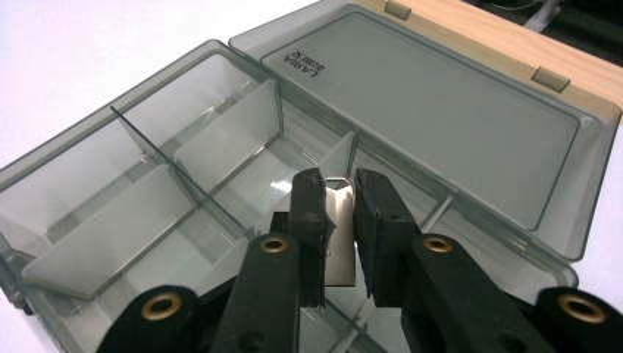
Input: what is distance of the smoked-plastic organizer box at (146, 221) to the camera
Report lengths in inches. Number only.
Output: 5.6
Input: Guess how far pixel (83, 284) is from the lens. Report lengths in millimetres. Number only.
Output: 133
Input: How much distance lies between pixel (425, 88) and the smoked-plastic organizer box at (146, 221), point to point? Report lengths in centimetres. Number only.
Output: 17.7
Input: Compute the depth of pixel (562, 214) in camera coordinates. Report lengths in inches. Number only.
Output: 6.0
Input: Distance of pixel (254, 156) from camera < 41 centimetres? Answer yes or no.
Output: Yes.
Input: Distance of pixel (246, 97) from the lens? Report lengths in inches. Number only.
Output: 5.8
